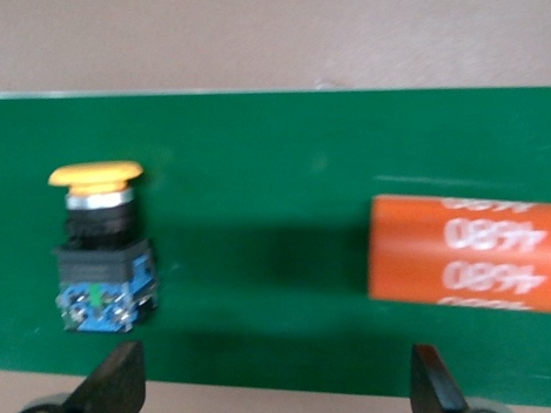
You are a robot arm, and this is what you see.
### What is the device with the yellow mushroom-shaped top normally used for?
Switching an electrical circuit by pressing

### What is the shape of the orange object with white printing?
Cylindrical

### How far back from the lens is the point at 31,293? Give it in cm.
Around 25 cm

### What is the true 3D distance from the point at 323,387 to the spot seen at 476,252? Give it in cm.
Around 10 cm

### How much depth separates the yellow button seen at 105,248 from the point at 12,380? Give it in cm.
Around 12 cm

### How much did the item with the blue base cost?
The price of that item cannot be determined from the photo.

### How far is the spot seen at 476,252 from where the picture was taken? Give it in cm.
Around 17 cm

